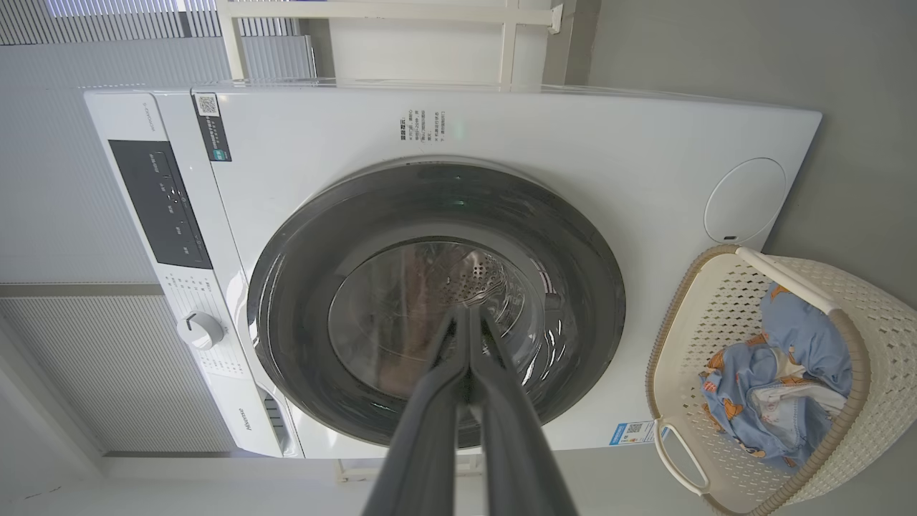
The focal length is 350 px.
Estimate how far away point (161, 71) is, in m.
1.044
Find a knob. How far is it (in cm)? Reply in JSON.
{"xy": [200, 330], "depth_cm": 45.2}
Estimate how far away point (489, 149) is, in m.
0.366
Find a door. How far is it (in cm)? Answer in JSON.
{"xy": [301, 286], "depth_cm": 39.5}
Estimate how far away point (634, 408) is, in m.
0.572
